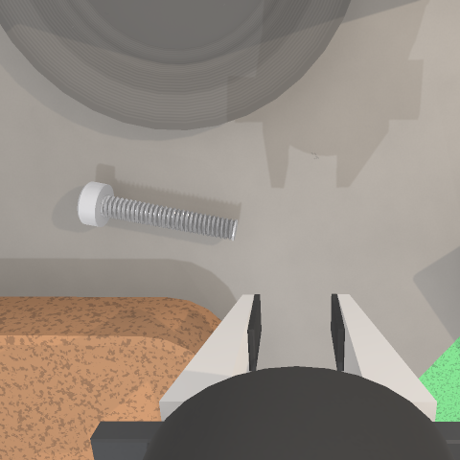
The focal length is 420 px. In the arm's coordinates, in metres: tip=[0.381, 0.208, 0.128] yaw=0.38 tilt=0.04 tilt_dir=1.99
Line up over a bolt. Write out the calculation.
Bolt: at (106, 206)
Spot straight below the gripper: (295, 249)
Error right in the picture ≈ -0.096 m
Error up in the picture ≈ 0.030 m
Picture right, in the arm's axes = (cos(yaw), sin(yaw)) = (cos(0.38), sin(0.38)) = (0.929, 0.371)
Picture up, in the arm's axes = (-sin(yaw), cos(yaw)) = (-0.371, 0.929)
Move = error right × picture right + error up × picture up = -0.096 × (0.929, 0.371) + 0.030 × (-0.371, 0.929) = (-0.100, -0.008) m
Target = tip + move = (0.381, 0.208) + (-0.100, -0.008) = (0.281, 0.200) m
Distance to move = √((-0.100)² + (-0.008)²) = 0.100 m
Lined up already (within 0.02 m)? 0.100 ≥ 0.02, so no
